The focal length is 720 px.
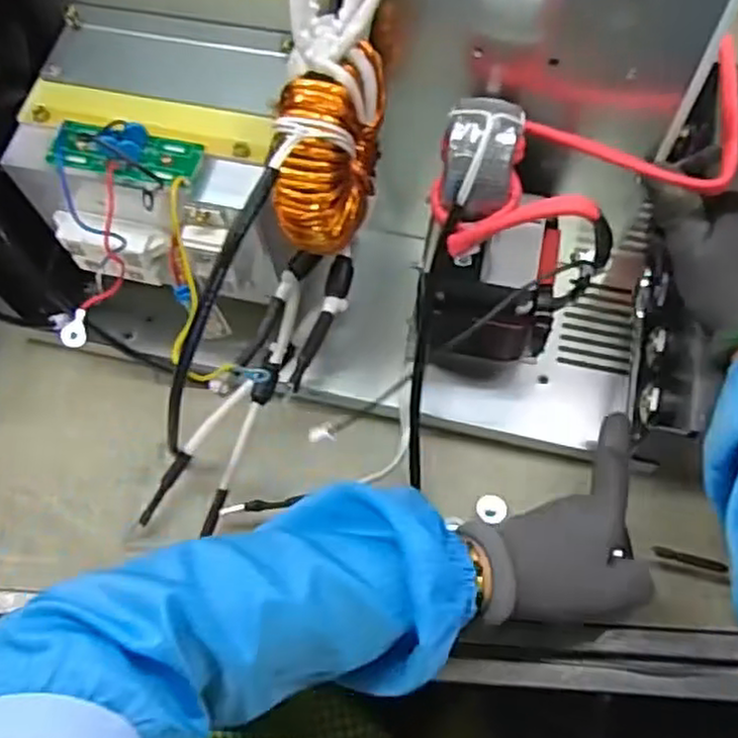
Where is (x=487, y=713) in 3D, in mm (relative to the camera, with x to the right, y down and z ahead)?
(100, 289, 602)

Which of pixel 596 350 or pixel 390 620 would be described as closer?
pixel 390 620

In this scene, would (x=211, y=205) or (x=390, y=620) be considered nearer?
(x=390, y=620)

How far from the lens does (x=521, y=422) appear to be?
565 millimetres

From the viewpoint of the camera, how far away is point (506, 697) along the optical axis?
603 mm

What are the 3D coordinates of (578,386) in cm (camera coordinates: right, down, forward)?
(16.4, 1.4, 56.1)

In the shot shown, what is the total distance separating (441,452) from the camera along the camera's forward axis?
0.53 meters

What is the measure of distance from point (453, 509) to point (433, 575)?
0.14 meters

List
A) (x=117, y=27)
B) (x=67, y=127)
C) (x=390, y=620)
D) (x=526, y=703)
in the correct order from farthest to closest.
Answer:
(x=526, y=703), (x=117, y=27), (x=67, y=127), (x=390, y=620)

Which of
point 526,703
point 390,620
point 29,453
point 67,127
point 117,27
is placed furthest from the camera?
point 526,703

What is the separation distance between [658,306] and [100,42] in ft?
1.40

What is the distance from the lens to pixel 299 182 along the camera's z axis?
0.38m

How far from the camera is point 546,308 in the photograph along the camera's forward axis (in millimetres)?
468

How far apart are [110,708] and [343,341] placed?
1.493 ft

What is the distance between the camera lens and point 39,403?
1.829 ft

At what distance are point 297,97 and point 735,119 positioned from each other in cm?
27.3

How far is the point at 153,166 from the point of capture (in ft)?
1.34

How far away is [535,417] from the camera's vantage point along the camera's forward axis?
56.5 centimetres

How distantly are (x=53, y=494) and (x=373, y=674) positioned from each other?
28.3 centimetres

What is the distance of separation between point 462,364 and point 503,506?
0.11 metres

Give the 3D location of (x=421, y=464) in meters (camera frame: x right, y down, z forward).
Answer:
(0.037, 0.069, 0.516)

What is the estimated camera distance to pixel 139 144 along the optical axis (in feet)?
1.36
